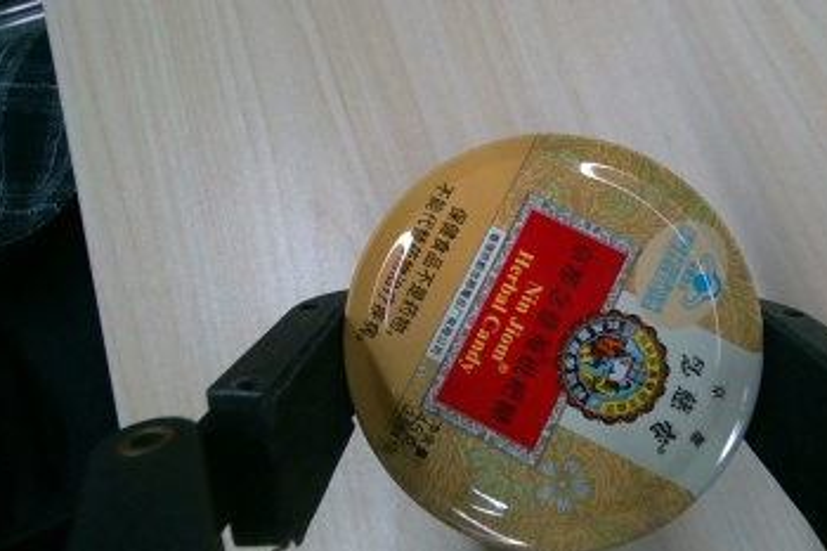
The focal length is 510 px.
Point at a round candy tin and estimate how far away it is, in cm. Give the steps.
Position in the image: (556, 325)
Edge pixels: (346, 344), (759, 344)
Apparent span = 759 - 346 = 413 px
Actual span ≈ 6.7 cm
Distance = focal length · actual span / apparent span = 510 · 6.7 / 413 = 8.3 cm
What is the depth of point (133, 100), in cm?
16.0
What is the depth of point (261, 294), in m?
0.144
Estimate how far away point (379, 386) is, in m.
0.083
